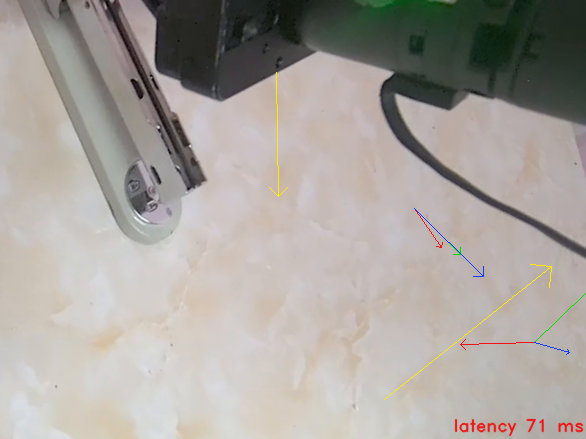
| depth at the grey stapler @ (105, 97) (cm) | 26 |
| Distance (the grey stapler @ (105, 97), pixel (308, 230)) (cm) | 15 |
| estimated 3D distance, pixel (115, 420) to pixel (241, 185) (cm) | 14 |
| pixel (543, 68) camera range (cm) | 15 |
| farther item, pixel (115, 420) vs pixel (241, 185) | pixel (241, 185) |
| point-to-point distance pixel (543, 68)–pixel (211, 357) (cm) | 18 |
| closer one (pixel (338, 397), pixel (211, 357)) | pixel (211, 357) |
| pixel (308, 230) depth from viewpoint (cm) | 36 |
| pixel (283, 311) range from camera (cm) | 33 |
